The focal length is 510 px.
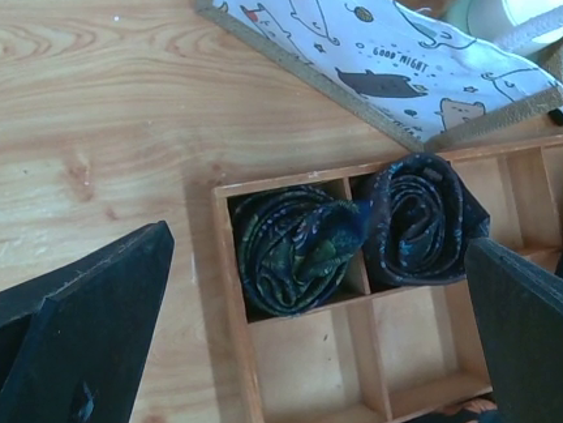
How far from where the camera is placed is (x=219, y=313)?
0.363 m

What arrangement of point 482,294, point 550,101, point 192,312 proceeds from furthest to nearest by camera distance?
point 192,312 → point 550,101 → point 482,294

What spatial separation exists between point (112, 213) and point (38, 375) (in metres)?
0.276

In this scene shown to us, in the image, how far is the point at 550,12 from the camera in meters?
0.224

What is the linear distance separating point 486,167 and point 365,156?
110mm

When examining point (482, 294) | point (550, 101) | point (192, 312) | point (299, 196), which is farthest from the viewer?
point (192, 312)

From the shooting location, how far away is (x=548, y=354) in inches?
3.68

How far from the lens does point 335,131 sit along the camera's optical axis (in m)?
0.391

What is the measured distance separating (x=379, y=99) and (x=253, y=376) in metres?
0.205

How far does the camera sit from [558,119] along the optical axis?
1.441 ft

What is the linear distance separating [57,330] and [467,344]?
1.154 ft

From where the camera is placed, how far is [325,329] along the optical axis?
376mm

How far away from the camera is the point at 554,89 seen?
259mm

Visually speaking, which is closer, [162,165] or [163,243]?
[163,243]

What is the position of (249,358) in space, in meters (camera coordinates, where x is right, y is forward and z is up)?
(-0.019, 0.319, -0.089)

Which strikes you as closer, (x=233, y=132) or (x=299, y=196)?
(x=299, y=196)

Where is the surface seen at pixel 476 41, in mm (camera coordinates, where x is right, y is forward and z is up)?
(100, 248, 87)

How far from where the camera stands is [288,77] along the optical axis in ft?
1.266

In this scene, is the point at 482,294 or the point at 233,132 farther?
the point at 233,132

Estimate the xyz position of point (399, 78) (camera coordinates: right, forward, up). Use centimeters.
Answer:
(7.5, 31.3, 8.4)

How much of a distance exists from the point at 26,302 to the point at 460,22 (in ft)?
0.904

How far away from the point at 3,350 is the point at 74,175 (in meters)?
0.290

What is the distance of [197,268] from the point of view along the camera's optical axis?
36.1 centimetres
